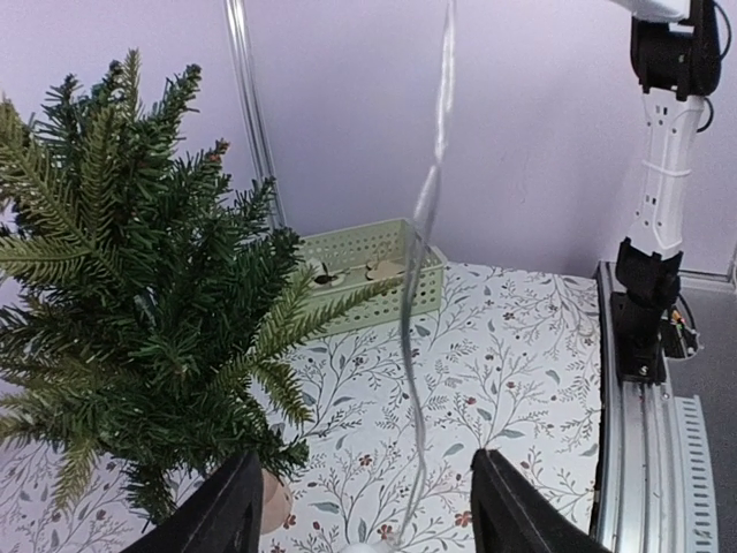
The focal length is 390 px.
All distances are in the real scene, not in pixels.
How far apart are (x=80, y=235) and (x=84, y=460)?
11.7cm

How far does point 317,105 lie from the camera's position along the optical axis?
30.17 inches

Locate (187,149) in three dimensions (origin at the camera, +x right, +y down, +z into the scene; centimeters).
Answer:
(-34.9, -23.9, 69.3)

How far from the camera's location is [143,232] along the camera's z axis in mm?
183

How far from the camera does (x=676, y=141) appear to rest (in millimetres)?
309

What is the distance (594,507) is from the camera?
0.291m

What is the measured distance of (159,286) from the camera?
20.7 centimetres

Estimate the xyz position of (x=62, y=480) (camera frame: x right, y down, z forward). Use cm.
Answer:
(-15.5, 10.8, 14.0)

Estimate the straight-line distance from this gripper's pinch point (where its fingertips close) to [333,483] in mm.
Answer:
321

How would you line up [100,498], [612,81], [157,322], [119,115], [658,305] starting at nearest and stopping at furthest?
[119,115] → [157,322] → [100,498] → [658,305] → [612,81]

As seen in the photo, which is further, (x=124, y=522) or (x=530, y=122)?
(x=530, y=122)

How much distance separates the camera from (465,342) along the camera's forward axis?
53.2 centimetres

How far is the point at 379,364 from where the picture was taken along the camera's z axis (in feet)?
1.708

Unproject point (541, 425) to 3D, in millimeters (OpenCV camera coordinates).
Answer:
(198, 173, 386)

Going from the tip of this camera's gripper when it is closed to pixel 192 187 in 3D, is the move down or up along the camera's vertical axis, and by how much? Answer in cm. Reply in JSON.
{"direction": "up", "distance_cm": 9.5}

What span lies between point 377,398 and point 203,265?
31.8 cm

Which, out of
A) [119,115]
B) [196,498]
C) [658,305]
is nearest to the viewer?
[196,498]

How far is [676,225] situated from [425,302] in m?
0.376

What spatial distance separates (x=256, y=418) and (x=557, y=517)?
0.489ft

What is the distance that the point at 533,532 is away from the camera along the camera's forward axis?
5.6cm

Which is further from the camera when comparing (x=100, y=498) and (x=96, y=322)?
(x=100, y=498)

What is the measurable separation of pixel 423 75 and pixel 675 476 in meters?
0.707

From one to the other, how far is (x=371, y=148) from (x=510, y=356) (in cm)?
48.6

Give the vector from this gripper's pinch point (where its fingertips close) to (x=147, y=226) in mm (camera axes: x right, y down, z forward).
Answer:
(-114, -75, 90)

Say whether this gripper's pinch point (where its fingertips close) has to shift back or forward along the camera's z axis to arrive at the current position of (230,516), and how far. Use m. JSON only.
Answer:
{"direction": "back", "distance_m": 0.022}

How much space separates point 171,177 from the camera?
0.182m
